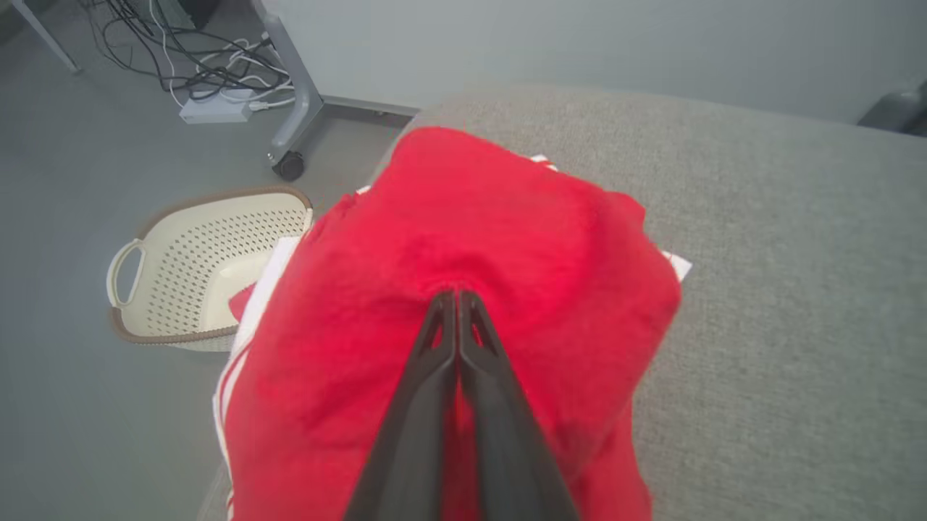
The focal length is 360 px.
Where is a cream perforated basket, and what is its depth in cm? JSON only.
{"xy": [195, 268], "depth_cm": 62.9}
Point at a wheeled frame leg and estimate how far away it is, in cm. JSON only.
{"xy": [290, 130], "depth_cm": 73.7}
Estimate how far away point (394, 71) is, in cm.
64.6
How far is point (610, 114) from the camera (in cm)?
25.5
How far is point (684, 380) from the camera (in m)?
0.16
